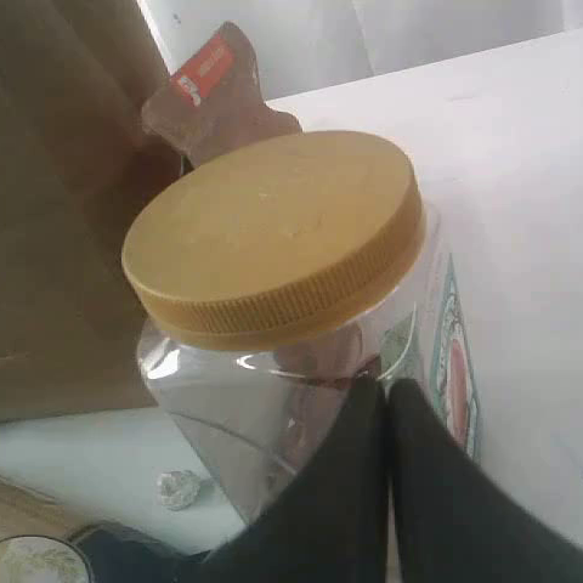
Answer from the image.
### how to center the jaws on the tiny foil-wrapped ball near (176, 490)? left or right, up or down, how much
In inches, please.
left by 4.0 inches, then down by 5.9 inches

### how to center the jaws on the brown-orange pouch near (211, 91)? left or right, up or down, how much
In inches, please.
left by 2.7 inches, then up by 2.0 inches

### Along the approach axis only, how far from the fingertips to the tiny foil-wrapped ball near (176, 490) (inches)?
6.1 inches

### How deep is the brown-orange pouch near (211, 91) relative to the fingertips, in the gripper's pointing direction (inches)?
7.0 inches

